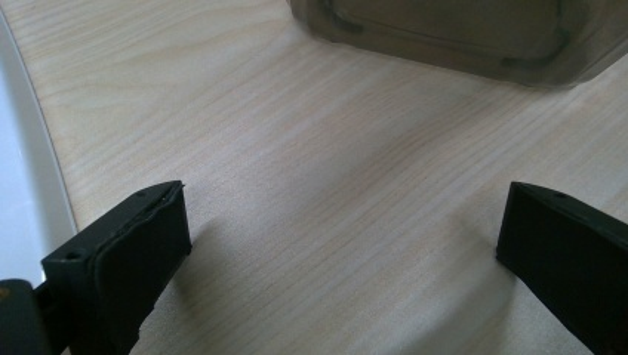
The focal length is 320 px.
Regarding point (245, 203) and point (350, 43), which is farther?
point (350, 43)

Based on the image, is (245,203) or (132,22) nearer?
(245,203)

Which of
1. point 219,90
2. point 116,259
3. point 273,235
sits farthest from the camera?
point 219,90

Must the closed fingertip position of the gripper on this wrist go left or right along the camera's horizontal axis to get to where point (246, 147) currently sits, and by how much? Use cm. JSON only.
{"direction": "left", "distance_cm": 3.4}

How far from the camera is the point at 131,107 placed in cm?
12.6

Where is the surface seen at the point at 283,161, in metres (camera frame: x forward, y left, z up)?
(0.116, 0.011, 0.006)

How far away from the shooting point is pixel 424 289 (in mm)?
99

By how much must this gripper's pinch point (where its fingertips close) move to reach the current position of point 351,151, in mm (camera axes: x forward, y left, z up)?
(5, -4, 17)

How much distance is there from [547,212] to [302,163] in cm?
7.3

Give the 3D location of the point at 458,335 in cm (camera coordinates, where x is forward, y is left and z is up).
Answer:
(9.4, -4.2, -4.6)

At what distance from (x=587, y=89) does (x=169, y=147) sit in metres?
0.17

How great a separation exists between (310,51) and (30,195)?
11.6cm

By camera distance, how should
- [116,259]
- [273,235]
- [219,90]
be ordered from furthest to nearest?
[219,90]
[273,235]
[116,259]

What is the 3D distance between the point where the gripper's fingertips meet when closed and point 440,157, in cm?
4.0

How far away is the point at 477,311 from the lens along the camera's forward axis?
0.316ft

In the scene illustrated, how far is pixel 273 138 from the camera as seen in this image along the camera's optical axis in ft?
0.40

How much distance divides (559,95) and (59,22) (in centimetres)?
21.8

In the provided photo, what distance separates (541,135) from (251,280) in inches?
4.67

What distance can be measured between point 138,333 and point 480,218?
0.340 ft

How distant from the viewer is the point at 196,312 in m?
0.10

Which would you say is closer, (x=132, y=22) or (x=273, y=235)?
(x=273, y=235)

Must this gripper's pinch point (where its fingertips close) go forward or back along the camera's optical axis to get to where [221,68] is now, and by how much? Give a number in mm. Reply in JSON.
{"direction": "forward", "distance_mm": 20}

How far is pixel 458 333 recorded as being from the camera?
0.09 m

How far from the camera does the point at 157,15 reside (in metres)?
0.15

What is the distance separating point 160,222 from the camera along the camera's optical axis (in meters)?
0.07

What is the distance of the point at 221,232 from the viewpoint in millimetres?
106

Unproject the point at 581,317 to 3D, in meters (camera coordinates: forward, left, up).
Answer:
(0.067, -0.056, -0.029)
